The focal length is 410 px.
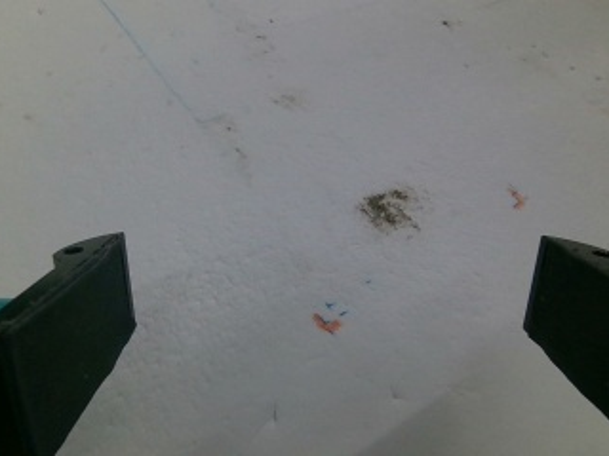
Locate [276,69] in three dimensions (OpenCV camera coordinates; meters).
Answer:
(-0.015, -0.082, 0.213)

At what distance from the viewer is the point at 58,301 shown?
0.065 m

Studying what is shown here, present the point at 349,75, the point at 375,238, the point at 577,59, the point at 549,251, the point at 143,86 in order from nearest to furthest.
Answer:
the point at 549,251 < the point at 375,238 < the point at 143,86 < the point at 349,75 < the point at 577,59

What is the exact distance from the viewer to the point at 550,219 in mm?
171

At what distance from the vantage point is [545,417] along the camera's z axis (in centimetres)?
12.5

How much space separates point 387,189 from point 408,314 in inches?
2.18

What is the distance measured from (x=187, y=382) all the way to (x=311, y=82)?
0.153m

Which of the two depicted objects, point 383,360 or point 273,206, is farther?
point 273,206

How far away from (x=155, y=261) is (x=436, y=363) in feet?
0.324

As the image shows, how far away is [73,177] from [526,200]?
0.185 meters

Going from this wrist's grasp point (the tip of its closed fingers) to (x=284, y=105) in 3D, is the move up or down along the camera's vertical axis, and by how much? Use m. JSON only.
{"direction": "up", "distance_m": 0.066}

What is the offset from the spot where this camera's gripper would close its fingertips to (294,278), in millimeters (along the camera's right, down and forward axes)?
(-9, 10, 29)

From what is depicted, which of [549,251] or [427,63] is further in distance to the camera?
[427,63]

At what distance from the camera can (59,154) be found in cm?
16.4

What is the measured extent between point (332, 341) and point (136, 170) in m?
0.102

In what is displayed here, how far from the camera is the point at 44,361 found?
2.39 inches

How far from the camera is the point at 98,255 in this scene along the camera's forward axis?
0.080m

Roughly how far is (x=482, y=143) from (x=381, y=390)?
12.7 centimetres

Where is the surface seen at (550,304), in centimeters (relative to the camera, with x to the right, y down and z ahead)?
(5.3, 1.7, 9.1)

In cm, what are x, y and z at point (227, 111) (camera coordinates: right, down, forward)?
(-3.6, -5.4, 19.0)

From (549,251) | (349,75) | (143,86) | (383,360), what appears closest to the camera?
(549,251)

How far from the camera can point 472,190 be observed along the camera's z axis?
17.6 cm

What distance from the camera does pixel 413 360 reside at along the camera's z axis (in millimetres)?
131

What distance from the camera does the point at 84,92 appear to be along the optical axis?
18.7cm

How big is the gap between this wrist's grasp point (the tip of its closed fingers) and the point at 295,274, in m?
0.032

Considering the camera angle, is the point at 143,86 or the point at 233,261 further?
the point at 143,86

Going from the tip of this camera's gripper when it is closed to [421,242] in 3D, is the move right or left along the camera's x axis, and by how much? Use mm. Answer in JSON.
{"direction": "right", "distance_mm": 39}
